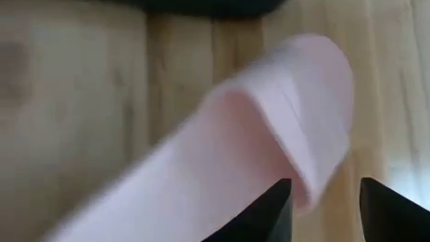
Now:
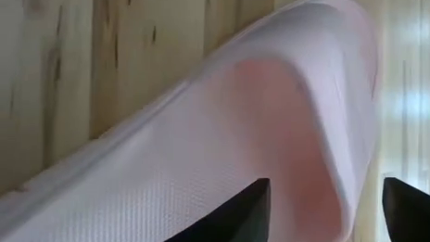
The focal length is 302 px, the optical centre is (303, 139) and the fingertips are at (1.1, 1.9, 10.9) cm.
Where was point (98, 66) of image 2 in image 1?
[151, 108]
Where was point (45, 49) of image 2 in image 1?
[124, 104]
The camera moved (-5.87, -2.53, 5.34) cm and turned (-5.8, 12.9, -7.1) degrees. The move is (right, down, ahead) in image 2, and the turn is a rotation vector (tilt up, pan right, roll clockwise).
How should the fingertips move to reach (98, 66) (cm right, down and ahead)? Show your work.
Same point in image 1: (151, 108)
Lens distortion: small
Without the rotation = (151, 108) rotated by (5.8, -12.9, 7.1) degrees = (57, 42)
Parallax in x = 57 - 98 = -41 px
Pixels from centre = 57 - 303 = -246 px
Depth = (focal length * move right - pixels from centre * move ahead) / parallax = (302 * (-5.87) - (-246) * 5.34) / (-41) = (-1772.74 - (-1313.64)) / (-41) = -459.1 / (-41) = 11.2 cm
Right of the camera = (x - centre x) * depth / focal length = (98 - 303) * 11.2 / 302 = -7.6 cm
Down from the camera = (y - centre y) * depth / focal length = (66 - 139) * 11.2 / 302 = -2.7 cm
From the fingertips = (right, down, depth) - fingertips = (-7.6, -2.7, 11.2) - (1.1, 1.9, 10.9) = (-8.7, -4.6, 0.3) cm
Would the fingertips close on that exact spot? no
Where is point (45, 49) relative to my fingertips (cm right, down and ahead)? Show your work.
Same point in image 1: (124, 104)
Lens distortion: small
Without the rotation = (124, 104) rotated by (5.8, -12.9, 7.1) degrees = (19, 31)
Parallax in x = 19 - 45 = -26 px
Pixels from centre = 19 - 303 = -284 px
Depth = (focal length * move right - pixels from centre * move ahead) / parallax = (302 * (-5.87) - (-284) * 5.34) / (-26) = (-1772.74 - (-1516.56)) / (-26) = -256.18 / (-26) = 9.9 cm
Right of the camera = (x - centre x) * depth / focal length = (45 - 303) * 9.9 / 302 = -8.5 cm
Down from the camera = (y - centre y) * depth / focal length = (49 - 139) * 9.9 / 302 = -3.0 cm
From the fingertips = (right, down, depth) - fingertips = (-8.5, -3.0, 9.9) - (1.1, 1.9, 10.9) = (-9.6, -4.9, -1.0) cm
Would the fingertips close on that exact spot? no
